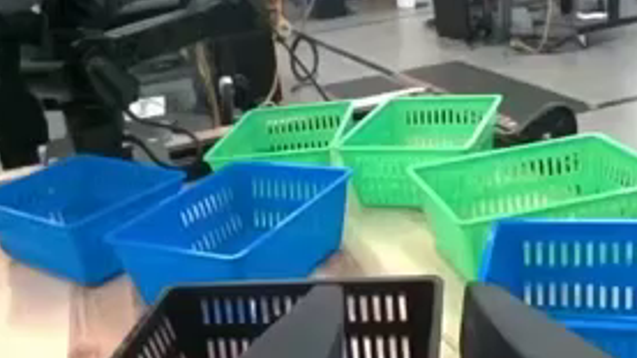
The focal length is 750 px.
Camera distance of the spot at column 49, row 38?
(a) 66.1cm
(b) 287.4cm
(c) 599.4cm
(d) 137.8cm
a
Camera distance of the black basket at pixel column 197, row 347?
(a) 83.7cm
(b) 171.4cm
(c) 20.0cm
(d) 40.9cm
d
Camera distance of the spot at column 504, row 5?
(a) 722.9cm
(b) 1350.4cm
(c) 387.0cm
c
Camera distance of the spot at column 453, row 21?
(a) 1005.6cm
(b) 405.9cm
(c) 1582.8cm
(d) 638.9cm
b
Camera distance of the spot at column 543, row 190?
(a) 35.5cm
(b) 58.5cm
b
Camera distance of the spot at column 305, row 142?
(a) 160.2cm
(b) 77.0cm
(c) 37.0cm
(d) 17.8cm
b
